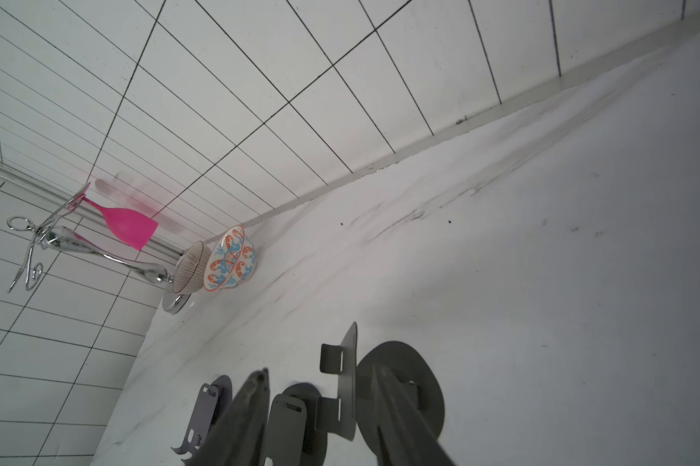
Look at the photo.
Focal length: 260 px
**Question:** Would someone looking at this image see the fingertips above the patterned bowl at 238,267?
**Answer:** No.

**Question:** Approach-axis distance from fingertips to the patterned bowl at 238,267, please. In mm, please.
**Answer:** 308 mm ahead.

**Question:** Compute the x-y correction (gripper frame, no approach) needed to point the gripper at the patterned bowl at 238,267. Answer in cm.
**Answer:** To center the patterned bowl at 238,267 on the tool axis, the gripper moves 13.6 cm to the left and 15.7 cm down.

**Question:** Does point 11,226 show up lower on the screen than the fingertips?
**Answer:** No.

